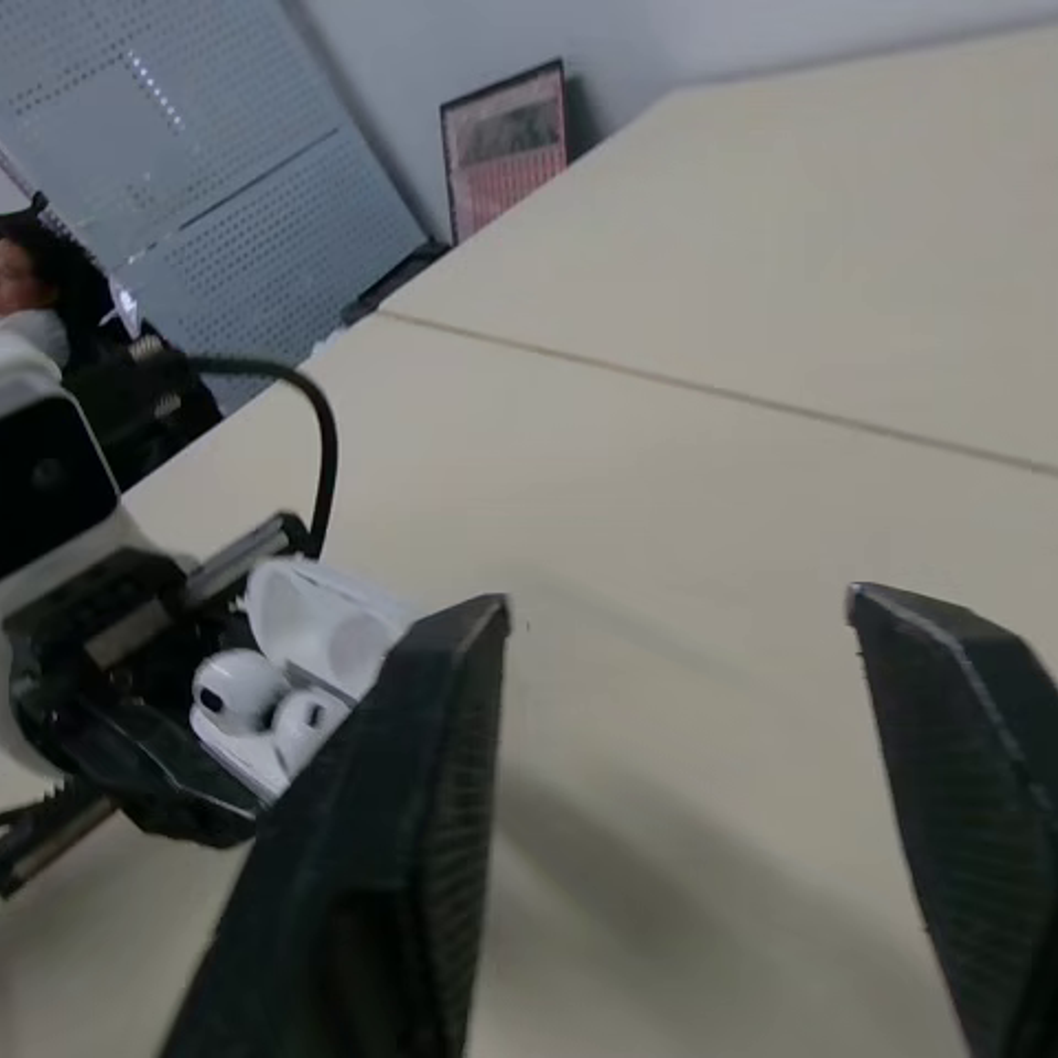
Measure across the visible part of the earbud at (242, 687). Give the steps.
Physical size ≈ 1.5 cm
Edges: (211, 720), (268, 662)
Size in the image = √((268 − 211)² + (720 − 662)²) = 81 px
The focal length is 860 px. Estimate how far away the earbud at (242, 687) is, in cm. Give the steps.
Depth = focal length × physical size ÷ size in the image = 860 × 1.5 ÷ 81 = 15.9 cm
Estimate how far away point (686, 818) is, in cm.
25.0
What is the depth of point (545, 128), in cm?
97.8
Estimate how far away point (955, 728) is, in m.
0.075
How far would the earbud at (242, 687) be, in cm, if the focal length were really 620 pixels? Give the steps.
Depth = focal length × physical size ÷ size in the image = 620 × 1.5 ÷ 81 = 11.5 cm
